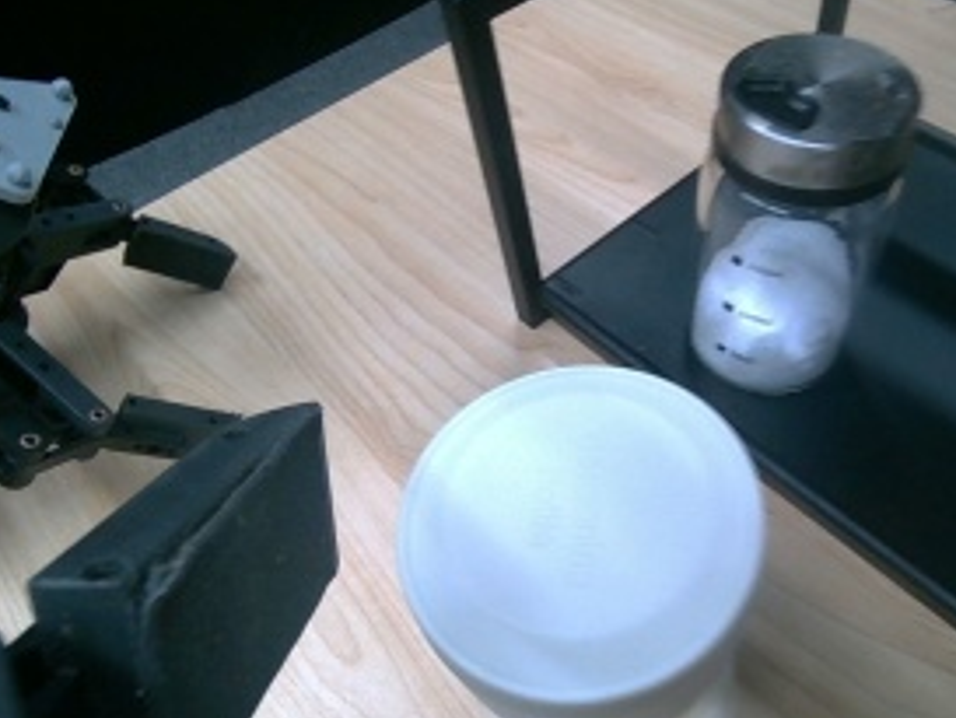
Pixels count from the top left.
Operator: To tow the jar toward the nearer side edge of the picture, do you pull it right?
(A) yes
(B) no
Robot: A
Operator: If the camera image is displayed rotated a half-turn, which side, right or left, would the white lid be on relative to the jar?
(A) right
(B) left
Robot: A
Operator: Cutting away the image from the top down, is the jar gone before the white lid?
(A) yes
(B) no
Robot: A
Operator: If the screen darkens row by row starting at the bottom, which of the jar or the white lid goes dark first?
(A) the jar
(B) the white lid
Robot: B
